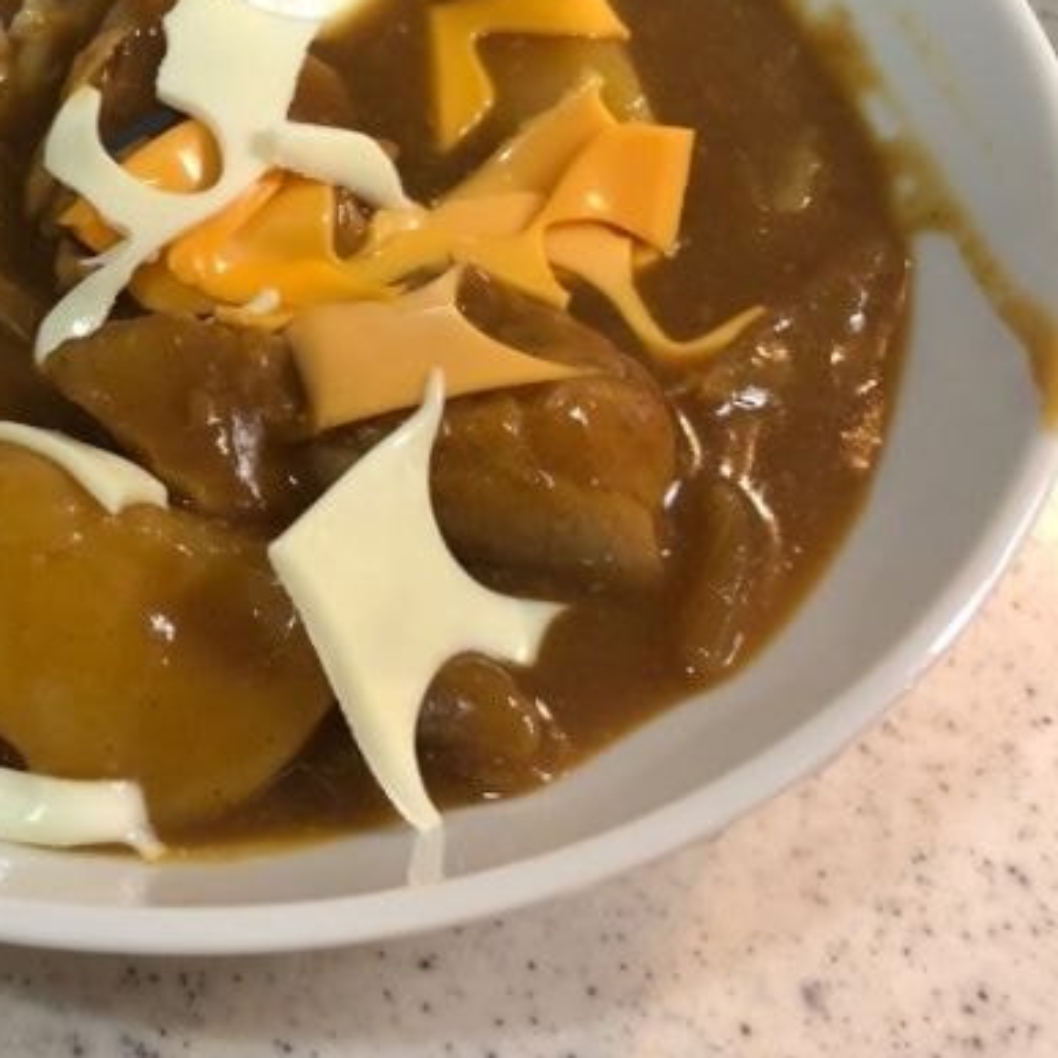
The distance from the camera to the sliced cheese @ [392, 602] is 30 cm.
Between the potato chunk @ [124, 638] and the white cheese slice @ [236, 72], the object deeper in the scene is the white cheese slice.
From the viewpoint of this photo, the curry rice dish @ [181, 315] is 32 cm away.
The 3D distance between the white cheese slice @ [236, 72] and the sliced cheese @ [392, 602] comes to 8 cm.
